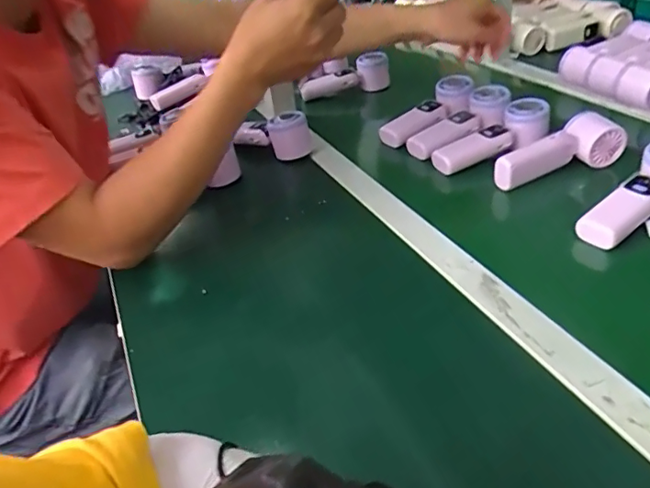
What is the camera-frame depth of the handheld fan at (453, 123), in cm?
74.1
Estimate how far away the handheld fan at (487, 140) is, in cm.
69.6
